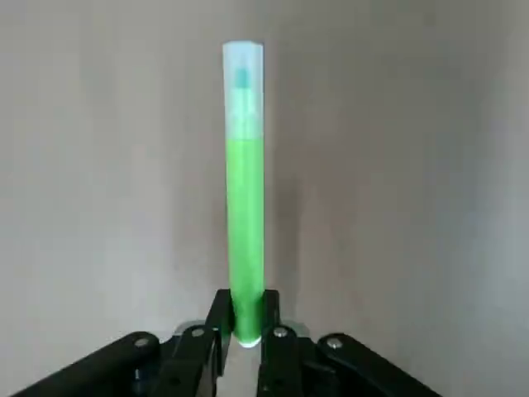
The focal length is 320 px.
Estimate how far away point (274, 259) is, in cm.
23.3
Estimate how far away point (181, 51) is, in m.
0.213
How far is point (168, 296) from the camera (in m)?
0.236
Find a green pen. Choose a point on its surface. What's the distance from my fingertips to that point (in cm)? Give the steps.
Where the fingertips would meet: at (249, 307), depth: about 15.6 cm
Green pen: at (245, 190), depth: about 12.7 cm
Forward = object depth - fingertip depth = 12.7 - 15.6 = -2.9 cm
Right of the fingertips: about 0.0 cm
Down from the fingertips: about -5.6 cm
Distance = sqrt(forward^2 + right^2 + down^2) = sqrt((-2.9)^2 + 0.0^2 + (-5.6)^2) = 6.3 cm
